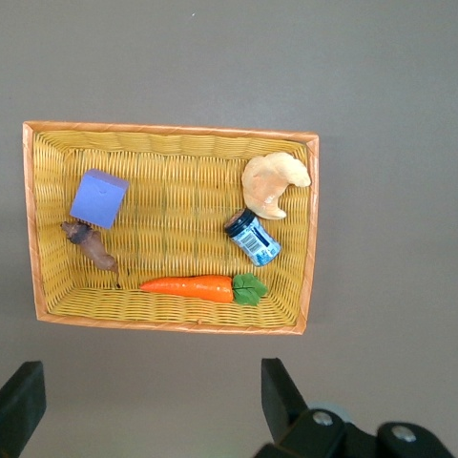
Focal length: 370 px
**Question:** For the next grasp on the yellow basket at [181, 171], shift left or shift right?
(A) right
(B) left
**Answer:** (A) right

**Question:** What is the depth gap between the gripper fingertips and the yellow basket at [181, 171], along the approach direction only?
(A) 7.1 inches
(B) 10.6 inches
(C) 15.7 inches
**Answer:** (C) 15.7 inches

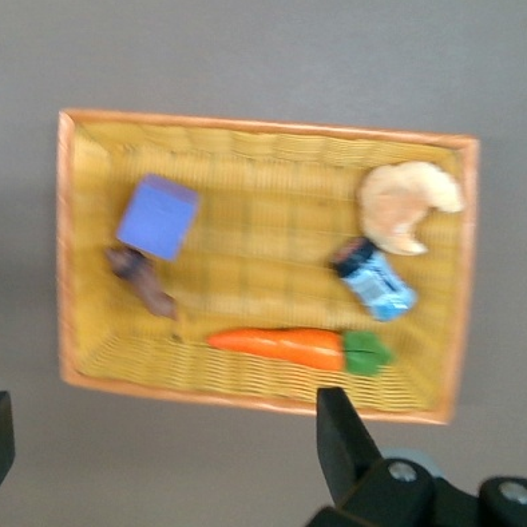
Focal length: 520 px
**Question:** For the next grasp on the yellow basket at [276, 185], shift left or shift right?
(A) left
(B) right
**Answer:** (B) right

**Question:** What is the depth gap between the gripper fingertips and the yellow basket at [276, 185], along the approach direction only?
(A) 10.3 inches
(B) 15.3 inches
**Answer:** (B) 15.3 inches

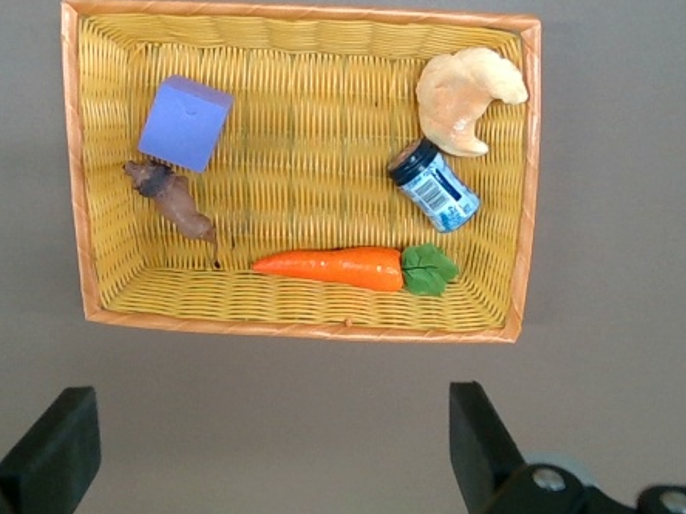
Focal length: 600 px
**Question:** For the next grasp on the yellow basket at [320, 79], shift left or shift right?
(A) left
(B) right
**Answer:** (B) right

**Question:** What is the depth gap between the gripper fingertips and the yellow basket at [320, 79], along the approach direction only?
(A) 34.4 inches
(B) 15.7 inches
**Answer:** (B) 15.7 inches

